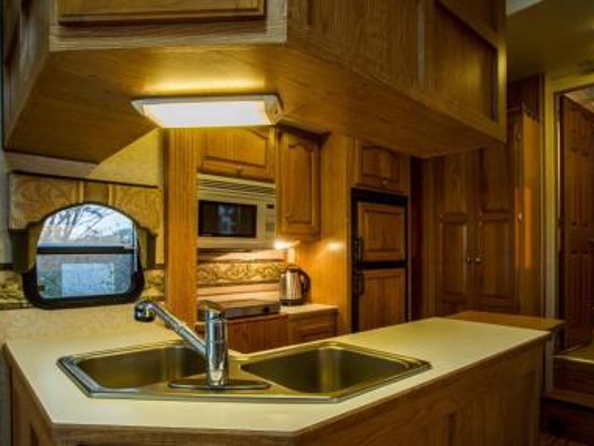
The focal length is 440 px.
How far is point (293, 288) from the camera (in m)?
3.226
